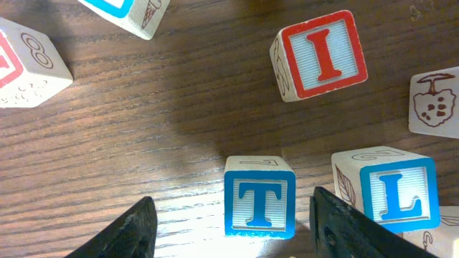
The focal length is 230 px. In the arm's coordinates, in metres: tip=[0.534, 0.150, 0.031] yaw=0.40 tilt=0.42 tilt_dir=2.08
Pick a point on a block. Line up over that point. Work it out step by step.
Block: at (260, 178)
Where the gripper would land: (227, 210)
Gap right in the picture ≈ 0.013 m
Gap up in the picture ≈ 0.014 m
Picture right, in the arm's axes = (cos(yaw), sin(yaw)) = (cos(0.40), sin(0.40)) = (0.921, 0.389)
Picture up, in the arm's axes = (-sin(yaw), cos(yaw)) = (-0.389, 0.921)
Move = gap right × picture right + gap up × picture up = 0.013 × (0.921, 0.389) + 0.014 × (-0.389, 0.921) = (0.007, 0.018) m
New position = tip + move = (0.534, 0.150) + (0.007, 0.018) = (0.541, 0.168) m
Length of the move = √(0.007² + 0.018²) = 0.019 m
Already lined up (within 0.02 m)? 0.019 < 0.02, so yes
